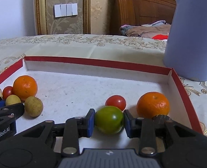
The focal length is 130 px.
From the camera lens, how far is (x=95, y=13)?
0.990 meters

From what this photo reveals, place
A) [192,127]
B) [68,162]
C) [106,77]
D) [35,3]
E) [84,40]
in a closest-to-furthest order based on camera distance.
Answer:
1. [68,162]
2. [192,127]
3. [106,77]
4. [84,40]
5. [35,3]

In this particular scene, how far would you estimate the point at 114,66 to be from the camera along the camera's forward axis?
0.245 metres

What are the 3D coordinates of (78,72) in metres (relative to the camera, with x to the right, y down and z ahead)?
(-0.050, -0.023, 0.260)

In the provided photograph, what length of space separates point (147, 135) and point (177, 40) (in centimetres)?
27.8

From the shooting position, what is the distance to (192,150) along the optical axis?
0.048m

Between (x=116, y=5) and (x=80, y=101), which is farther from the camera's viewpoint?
(x=116, y=5)

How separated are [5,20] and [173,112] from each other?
3.344ft

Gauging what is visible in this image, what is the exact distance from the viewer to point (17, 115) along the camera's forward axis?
154 mm

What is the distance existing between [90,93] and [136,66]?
0.096 meters

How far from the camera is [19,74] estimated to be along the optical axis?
0.251 meters

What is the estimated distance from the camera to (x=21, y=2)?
66.0 cm

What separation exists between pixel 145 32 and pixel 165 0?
925mm

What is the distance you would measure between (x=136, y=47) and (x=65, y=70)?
0.261 m

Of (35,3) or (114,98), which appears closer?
(114,98)

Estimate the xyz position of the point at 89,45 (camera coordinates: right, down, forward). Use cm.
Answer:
(-4.6, -12.3, 41.5)

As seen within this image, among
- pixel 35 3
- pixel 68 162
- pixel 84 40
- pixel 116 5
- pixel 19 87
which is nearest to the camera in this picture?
pixel 68 162

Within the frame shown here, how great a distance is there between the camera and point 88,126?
100mm

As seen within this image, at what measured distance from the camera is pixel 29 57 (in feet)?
0.856

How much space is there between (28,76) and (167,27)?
1.372 m

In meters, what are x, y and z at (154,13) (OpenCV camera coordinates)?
(0.565, -0.786, 1.266)

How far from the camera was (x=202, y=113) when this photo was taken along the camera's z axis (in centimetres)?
17.6
